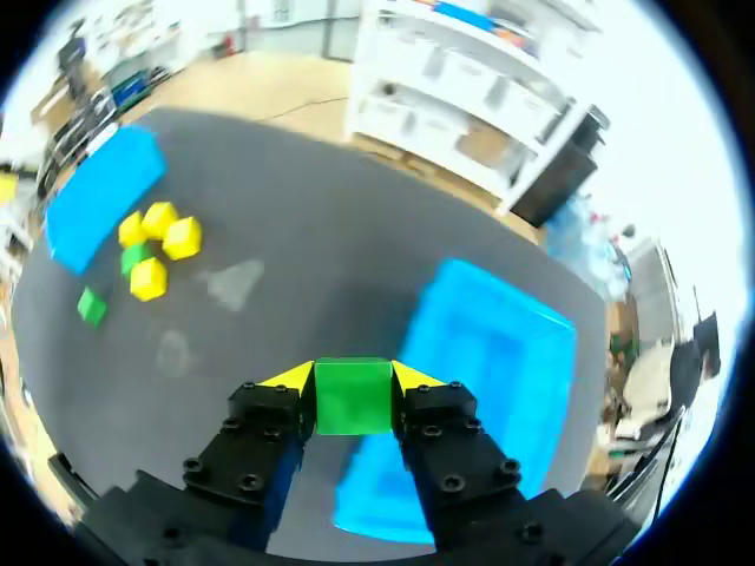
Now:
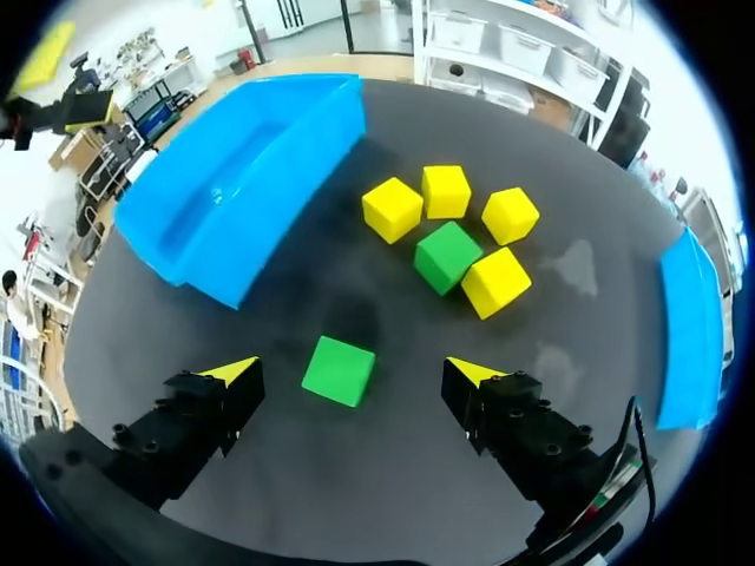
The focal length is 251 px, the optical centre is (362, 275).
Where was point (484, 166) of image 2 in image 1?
[209, 201]
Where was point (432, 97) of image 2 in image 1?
[235, 136]
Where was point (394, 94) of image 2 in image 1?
[213, 135]
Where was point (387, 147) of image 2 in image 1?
[168, 188]
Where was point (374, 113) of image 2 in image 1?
[185, 156]
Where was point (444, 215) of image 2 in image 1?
[159, 238]
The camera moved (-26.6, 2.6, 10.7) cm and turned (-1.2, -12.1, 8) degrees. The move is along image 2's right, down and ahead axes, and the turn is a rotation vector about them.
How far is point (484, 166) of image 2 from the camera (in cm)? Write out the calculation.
Same point in image 1: (209, 201)
Lens distortion: too large to triangulate
Estimated depth ≈ 20.1 cm
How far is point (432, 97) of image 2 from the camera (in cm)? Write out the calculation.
Same point in image 1: (235, 136)
Lens distortion: too large to triangulate
Estimated depth ≈ 26.6 cm
